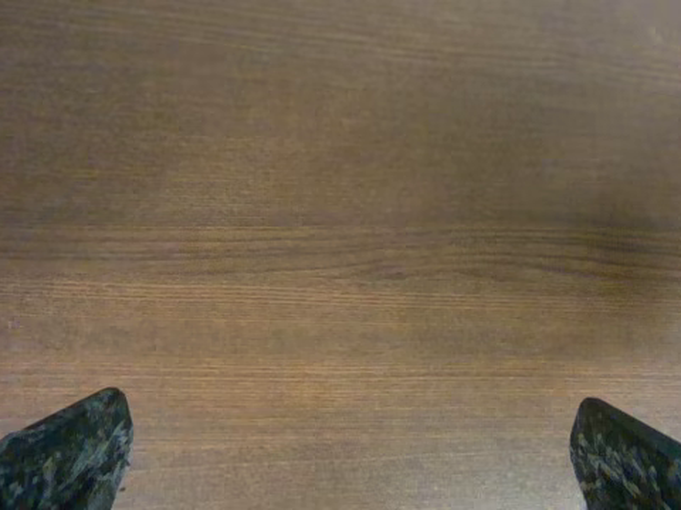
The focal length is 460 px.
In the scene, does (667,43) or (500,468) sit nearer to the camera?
(500,468)

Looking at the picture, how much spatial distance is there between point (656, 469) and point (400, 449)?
0.722 ft

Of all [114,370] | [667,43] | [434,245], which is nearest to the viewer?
[114,370]

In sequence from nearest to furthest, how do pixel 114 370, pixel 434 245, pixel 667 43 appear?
pixel 114 370, pixel 434 245, pixel 667 43

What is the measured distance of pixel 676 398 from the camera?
300 mm

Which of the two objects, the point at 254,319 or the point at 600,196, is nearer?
the point at 254,319

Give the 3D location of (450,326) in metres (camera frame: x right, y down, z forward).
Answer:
(0.072, 0.047, 0.298)

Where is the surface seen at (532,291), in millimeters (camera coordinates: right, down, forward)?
(132, 25, 311)

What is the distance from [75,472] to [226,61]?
0.31m

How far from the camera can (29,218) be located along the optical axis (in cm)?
28.9

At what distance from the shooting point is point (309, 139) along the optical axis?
1.065 ft

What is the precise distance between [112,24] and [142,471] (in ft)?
0.98

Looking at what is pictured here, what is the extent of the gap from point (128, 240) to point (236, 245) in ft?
0.21

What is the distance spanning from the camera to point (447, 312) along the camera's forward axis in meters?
0.30

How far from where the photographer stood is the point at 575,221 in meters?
0.33

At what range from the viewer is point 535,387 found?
29.2 centimetres

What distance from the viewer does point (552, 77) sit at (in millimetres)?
366

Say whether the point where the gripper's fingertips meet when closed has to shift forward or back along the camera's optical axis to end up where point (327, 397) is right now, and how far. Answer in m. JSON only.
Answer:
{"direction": "forward", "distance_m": 0.182}

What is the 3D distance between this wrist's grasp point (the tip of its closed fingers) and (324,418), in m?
0.19

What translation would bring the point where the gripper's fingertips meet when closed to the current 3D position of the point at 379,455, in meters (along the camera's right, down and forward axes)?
(0.020, 0.085, 0.176)

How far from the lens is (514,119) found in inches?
13.76

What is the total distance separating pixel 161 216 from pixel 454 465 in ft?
0.79

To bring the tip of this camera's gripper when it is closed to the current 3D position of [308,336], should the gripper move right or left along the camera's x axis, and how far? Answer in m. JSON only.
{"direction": "left", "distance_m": 0.023}

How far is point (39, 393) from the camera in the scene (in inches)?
10.33

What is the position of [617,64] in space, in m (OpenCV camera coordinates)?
(0.236, -0.162, 0.378)

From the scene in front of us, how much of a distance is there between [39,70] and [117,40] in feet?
0.18
